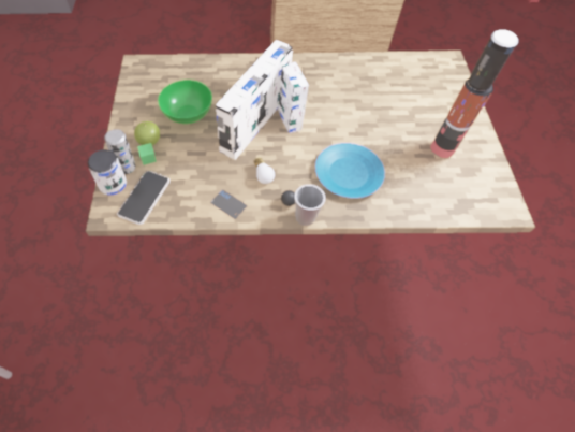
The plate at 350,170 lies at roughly 124 cm from the camera.
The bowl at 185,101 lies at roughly 133 cm from the camera.
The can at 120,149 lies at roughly 109 cm from the camera.
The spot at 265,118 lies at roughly 129 cm from the camera.
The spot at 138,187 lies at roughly 115 cm from the camera.
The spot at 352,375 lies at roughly 188 cm from the camera.
